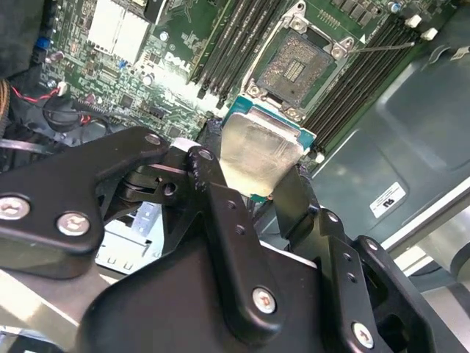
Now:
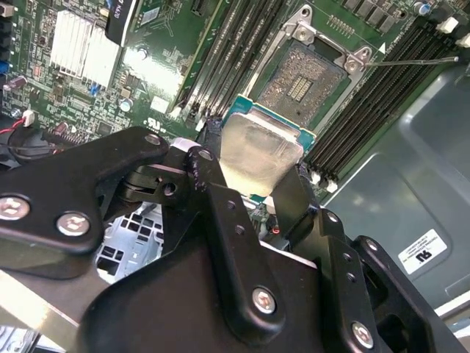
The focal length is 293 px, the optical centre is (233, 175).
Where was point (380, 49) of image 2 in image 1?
[360, 40]
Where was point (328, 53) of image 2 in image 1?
[318, 41]
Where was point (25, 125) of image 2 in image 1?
[59, 94]
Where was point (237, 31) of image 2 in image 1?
[244, 20]
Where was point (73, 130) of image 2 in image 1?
[99, 101]
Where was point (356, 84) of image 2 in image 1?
[341, 69]
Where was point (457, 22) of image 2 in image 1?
[420, 18]
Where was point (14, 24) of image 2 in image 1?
[59, 7]
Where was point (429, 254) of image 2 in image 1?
[393, 201]
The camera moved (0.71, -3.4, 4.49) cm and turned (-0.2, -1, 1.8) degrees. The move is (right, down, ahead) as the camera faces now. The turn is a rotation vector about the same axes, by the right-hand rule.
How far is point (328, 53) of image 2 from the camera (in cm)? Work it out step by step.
Match in image 1: (318, 41)
Lens distortion: small
Without the rotation = (318, 41) rotated by (0.2, 1, -1.8) degrees = (319, 36)
Shift in y = 36 - 53 = -17 px
Pixels from centre = 36 - 175 = -139 px
Depth = (focal length · move down - pixels from centre · move ahead) / shift = (293 · (-3.4) - (-139) · 4.49) / (-17) = (-996.2 - (-624.11)) / (-17) = -372.09 / (-17) = 21.9 cm
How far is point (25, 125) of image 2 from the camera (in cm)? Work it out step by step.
Match in image 1: (59, 94)
Lens distortion: small
Without the rotation = (59, 94) rotated by (0.2, 1, -1.8) degrees = (63, 99)
Shift in x = 63 - 25 = 38 px
Pixels from centre = 63 - 233 = -170 px
Depth = (focal length · move right - pixels from centre · move ahead) / shift = (293 · 0.71 - (-170) · 4.49) / 38 = (208.03 - (-763.3)) / 38 = 971.33 / 38 = 25.6 cm
